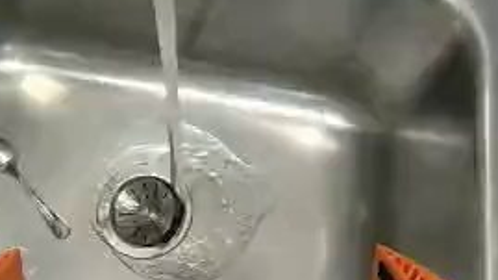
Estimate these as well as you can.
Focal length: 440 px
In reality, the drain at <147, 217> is 8.9 cm wide.
